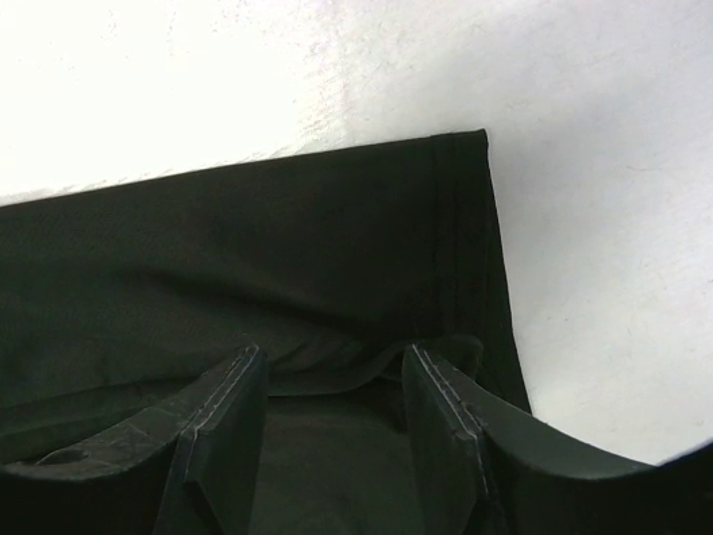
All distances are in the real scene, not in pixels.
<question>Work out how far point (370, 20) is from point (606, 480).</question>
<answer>approximately 174 mm</answer>
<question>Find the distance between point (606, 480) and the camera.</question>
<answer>approximately 40 mm</answer>
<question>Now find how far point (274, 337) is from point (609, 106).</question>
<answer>approximately 149 mm</answer>
